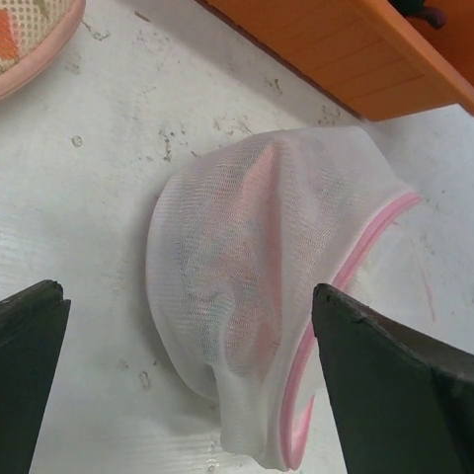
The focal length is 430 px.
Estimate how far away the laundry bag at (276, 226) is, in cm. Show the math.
True size ≈ 15.8 cm
Endpoints: (201, 394), (320, 128)
Size in the image = √((320 - 201)² + (394 - 128)²) = 291 px
Distance from the camera = focal length · true size / size in the image = 430 · 15.8 / 291 = 23.3 cm
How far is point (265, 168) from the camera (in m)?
0.225
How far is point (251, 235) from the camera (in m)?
0.219
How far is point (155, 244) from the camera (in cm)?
23.3
